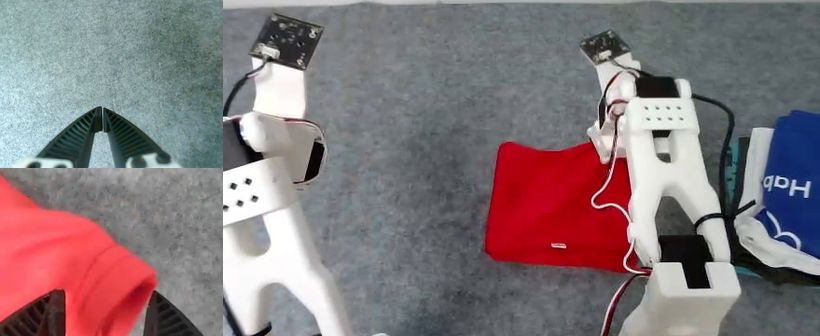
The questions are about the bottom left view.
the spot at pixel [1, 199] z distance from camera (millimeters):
146
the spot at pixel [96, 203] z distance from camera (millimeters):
171
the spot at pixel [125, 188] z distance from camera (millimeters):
171
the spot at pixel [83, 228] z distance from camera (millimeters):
152
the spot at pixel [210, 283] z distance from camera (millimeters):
190
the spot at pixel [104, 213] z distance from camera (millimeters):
173
